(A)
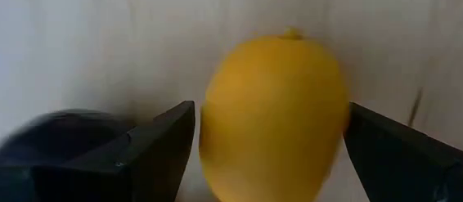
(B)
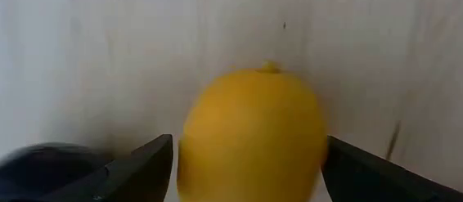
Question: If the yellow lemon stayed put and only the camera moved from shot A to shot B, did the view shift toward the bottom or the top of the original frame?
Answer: the top

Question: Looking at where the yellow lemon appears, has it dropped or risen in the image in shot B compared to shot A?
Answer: dropped

